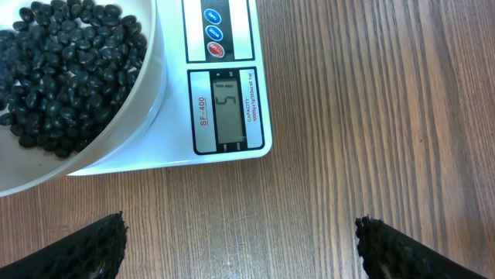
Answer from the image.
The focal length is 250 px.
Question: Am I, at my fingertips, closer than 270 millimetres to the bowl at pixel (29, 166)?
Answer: Yes

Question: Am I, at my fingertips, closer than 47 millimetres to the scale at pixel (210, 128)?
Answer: No

